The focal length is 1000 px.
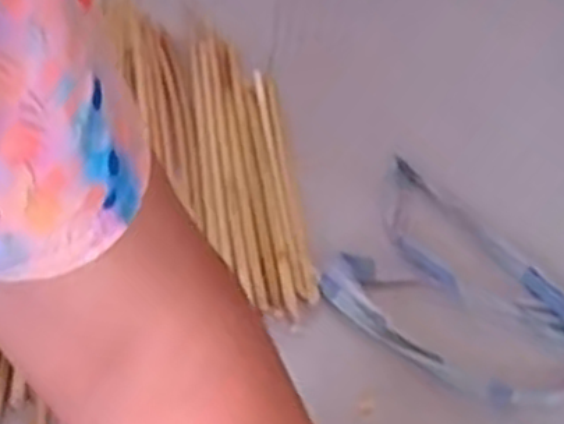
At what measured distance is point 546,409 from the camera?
65.6 centimetres

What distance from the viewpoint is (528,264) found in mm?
744

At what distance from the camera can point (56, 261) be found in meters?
0.289

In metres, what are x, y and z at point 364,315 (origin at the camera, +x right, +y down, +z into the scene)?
(0.058, 0.074, 0.708)

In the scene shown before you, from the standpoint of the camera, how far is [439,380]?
2.200ft

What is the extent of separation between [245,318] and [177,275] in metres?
0.031

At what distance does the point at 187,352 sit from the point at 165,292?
2.1cm

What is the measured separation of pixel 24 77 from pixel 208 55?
2.230ft

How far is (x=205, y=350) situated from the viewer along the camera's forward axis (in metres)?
0.331

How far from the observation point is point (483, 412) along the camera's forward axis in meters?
0.658

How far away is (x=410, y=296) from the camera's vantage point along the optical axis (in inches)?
28.30

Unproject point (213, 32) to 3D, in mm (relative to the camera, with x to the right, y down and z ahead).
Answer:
(-62, -161, 931)

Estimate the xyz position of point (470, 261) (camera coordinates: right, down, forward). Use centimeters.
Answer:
(14.0, 3.8, 75.4)

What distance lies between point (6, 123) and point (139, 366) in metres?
0.106

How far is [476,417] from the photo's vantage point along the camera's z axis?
658 millimetres

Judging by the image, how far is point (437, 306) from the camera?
0.721 m
